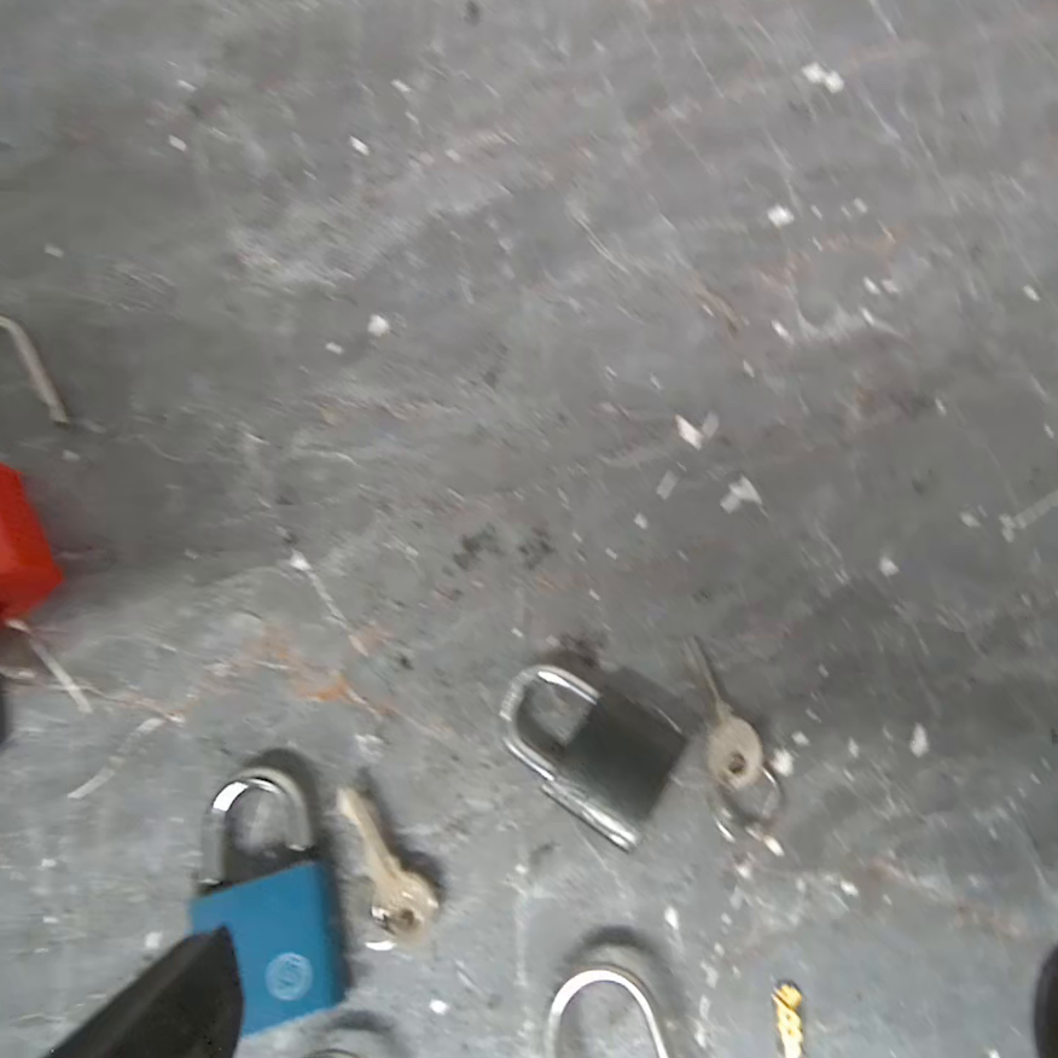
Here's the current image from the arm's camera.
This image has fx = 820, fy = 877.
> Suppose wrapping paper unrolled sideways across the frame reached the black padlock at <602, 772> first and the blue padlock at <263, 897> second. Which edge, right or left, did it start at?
Right
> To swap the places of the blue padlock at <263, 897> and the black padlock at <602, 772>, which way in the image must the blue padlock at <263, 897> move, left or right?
Right
